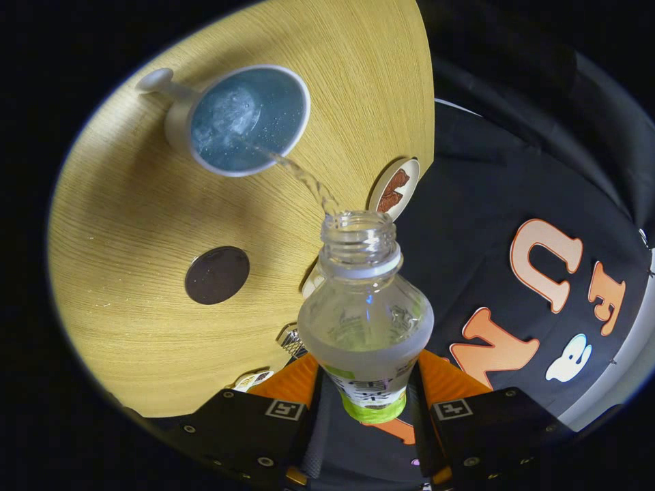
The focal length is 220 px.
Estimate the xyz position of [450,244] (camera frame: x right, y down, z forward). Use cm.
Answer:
(35.6, -0.6, 58.2)

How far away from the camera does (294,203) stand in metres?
0.312

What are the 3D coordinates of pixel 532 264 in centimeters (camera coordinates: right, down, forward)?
(60.3, 6.1, 45.7)

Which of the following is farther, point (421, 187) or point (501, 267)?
point (421, 187)

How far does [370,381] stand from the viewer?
8.4cm

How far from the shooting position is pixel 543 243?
0.453 m

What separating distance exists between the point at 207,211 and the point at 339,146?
20.1cm

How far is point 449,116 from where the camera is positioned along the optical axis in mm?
677

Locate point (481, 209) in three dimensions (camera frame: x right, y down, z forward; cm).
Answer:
(46.9, -13.6, 56.7)

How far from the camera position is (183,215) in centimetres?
18.9

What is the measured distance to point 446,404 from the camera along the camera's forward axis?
5.5 centimetres

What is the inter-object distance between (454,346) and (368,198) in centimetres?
51.5

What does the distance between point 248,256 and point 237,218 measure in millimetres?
74

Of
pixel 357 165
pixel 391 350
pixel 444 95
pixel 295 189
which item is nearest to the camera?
pixel 391 350

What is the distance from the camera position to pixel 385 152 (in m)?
0.395

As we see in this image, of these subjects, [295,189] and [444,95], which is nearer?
[295,189]

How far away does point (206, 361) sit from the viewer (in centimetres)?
33.7

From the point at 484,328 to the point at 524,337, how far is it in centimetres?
15.0

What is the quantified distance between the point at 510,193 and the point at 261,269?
761mm

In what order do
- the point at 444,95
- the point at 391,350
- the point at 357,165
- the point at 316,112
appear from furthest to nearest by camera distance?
the point at 444,95 → the point at 357,165 → the point at 316,112 → the point at 391,350

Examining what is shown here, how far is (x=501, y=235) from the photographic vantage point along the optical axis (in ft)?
1.713

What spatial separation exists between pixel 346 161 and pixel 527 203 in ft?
2.093

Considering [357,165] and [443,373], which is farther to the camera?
[357,165]
